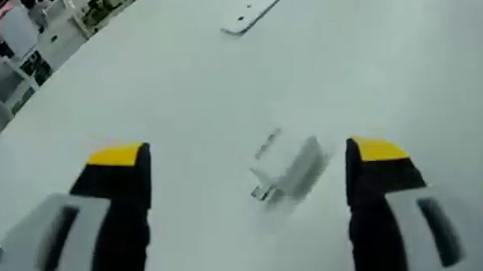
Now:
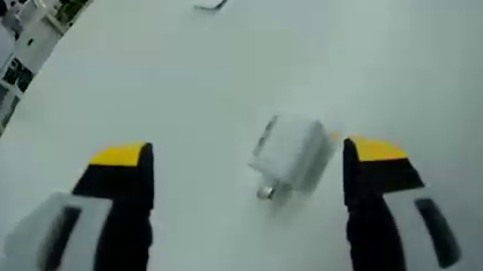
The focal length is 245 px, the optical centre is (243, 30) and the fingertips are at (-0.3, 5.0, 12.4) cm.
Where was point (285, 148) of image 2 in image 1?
[282, 158]
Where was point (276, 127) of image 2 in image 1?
[277, 138]
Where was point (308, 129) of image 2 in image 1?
[303, 143]
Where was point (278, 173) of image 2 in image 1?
[275, 178]
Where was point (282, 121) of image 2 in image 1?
[283, 133]
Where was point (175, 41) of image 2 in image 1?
[198, 56]
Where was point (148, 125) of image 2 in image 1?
[157, 127]
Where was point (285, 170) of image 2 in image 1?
[280, 178]
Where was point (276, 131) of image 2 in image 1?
[277, 141]
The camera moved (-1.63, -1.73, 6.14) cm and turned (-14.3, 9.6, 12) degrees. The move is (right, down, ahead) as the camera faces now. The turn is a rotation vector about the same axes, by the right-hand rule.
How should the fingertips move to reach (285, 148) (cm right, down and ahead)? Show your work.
In image 1: (282, 158)
Lens distortion: too large to triangulate
Depth by eye ≈ 14.0 cm
Right of the camera ≈ 2.7 cm
Down from the camera ≈ 7.4 cm
Offset = (right, down, depth) - fingertips = (2.7, 7.4, 14.0) - (-0.3, 5.0, 12.4) = (3.0, 2.4, 1.6) cm
Between the fingers? no
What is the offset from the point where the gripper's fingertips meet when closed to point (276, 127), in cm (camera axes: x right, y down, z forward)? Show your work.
In image 1: (277, 138)
Lens distortion: too large to triangulate
Depth by eye ≈ 15.3 cm
Right of the camera ≈ 2.2 cm
Down from the camera ≈ 6.5 cm
Offset = (right, down, depth) - fingertips = (2.2, 6.5, 15.3) - (-0.3, 5.0, 12.4) = (2.5, 1.5, 2.9) cm
Between the fingers? no
